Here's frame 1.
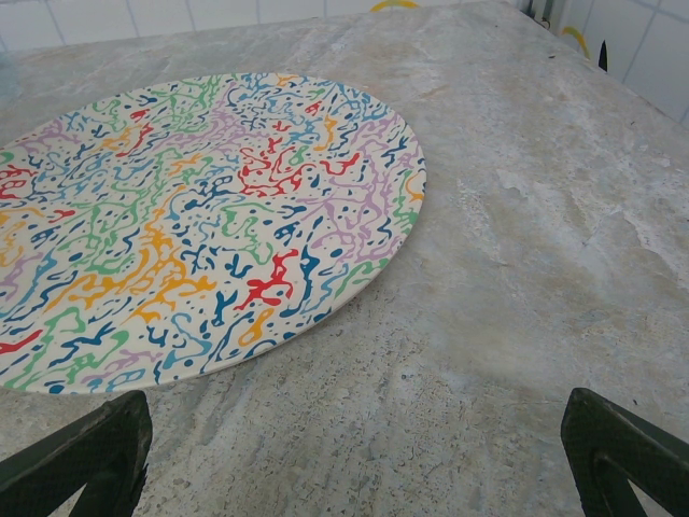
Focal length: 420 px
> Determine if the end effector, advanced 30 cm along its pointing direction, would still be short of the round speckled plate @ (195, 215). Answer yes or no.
no
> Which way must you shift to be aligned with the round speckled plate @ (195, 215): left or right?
left
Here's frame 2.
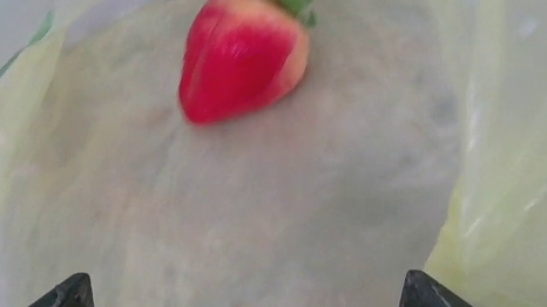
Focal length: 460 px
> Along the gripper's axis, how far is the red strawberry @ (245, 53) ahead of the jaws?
about 12.9 cm
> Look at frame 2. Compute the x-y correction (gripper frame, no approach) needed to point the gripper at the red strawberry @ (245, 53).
left by 0.0 cm / up by 1.4 cm
